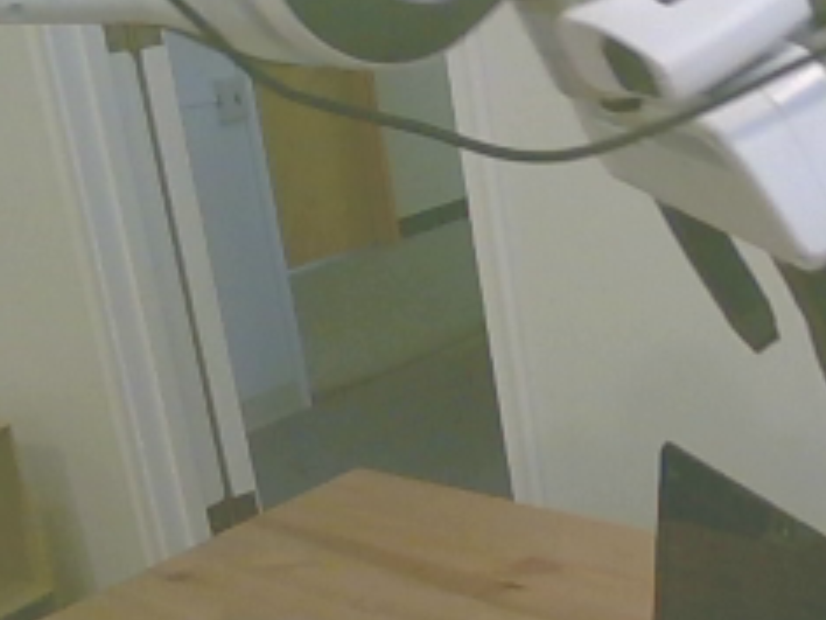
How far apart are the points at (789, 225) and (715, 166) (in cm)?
5.1
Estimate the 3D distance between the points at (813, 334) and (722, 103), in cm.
12.8
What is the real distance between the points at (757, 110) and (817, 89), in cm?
2.4
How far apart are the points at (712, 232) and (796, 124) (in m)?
0.160
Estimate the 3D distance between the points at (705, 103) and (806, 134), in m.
0.038
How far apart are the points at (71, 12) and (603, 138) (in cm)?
24.4
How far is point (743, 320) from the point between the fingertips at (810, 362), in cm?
4.4
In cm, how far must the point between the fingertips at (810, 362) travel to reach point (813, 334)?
6.6
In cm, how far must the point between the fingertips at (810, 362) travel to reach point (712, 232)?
7.6
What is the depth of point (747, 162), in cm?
49.5
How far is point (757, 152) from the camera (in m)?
0.493
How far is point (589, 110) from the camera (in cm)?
64.9
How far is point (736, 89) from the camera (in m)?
0.498
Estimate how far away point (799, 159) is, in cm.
49.7
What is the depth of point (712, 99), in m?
0.498
